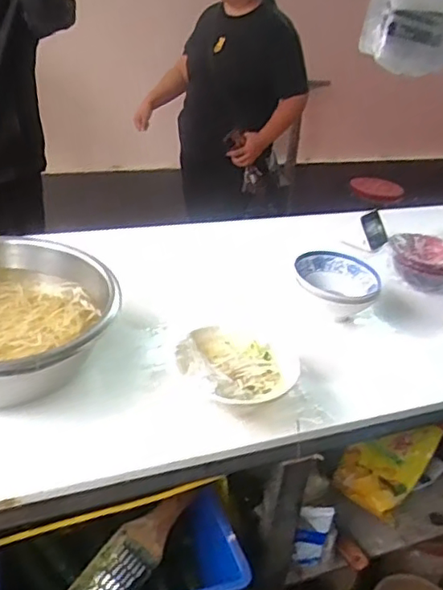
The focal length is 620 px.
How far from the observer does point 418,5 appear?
1.20 meters

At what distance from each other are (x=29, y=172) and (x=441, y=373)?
1379 mm

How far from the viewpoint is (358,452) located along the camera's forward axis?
1318mm

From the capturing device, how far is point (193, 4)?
227.0cm

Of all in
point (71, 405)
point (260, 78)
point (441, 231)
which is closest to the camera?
point (71, 405)

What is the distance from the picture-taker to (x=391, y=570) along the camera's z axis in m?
1.59

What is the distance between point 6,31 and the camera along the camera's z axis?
1656 mm

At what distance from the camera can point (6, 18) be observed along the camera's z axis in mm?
1640

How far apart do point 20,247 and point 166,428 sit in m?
0.39

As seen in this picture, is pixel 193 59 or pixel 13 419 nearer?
pixel 13 419

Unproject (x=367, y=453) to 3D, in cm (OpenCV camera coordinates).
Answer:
(30.5, 33.1, 131.8)

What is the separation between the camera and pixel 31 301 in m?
1.06

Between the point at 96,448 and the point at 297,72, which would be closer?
the point at 96,448

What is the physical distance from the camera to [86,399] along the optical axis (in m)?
1.01

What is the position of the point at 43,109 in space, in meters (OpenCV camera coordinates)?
(-0.692, -0.718, 2.335)

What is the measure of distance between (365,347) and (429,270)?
0.28 m

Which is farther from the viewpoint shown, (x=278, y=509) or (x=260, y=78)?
(x=260, y=78)

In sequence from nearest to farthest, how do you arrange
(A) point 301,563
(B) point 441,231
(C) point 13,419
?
1. (C) point 13,419
2. (A) point 301,563
3. (B) point 441,231

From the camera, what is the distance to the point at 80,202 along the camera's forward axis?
259.2cm

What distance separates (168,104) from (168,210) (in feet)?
1.44

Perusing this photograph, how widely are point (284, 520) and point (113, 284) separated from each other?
0.49 meters

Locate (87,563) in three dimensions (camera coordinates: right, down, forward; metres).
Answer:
(-0.206, 0.410, 0.968)

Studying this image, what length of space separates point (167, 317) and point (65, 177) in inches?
41.84
